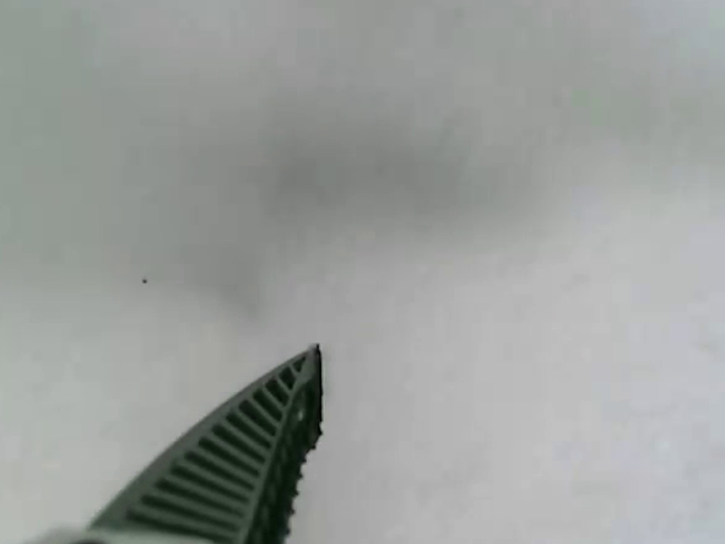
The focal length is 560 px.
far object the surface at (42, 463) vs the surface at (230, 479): the surface at (42, 463)
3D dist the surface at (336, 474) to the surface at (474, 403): 0.04 metres
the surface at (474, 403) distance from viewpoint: 0.15 metres
